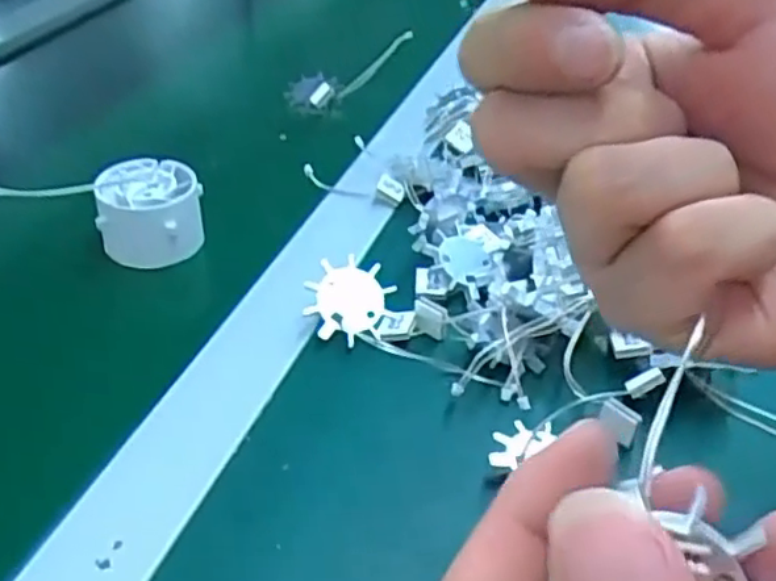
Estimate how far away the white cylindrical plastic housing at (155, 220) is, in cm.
41.2
